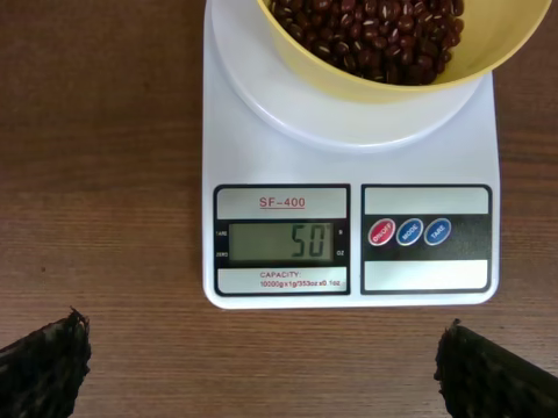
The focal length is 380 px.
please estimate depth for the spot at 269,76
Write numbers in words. eighteen centimetres
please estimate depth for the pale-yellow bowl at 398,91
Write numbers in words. thirteen centimetres
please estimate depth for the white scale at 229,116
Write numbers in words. nineteen centimetres
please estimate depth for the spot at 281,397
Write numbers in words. twenty centimetres
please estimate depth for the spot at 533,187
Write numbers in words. twenty-two centimetres
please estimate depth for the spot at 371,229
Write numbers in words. nineteen centimetres
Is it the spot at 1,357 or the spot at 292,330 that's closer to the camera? the spot at 1,357
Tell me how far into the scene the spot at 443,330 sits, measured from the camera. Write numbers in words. twenty-one centimetres
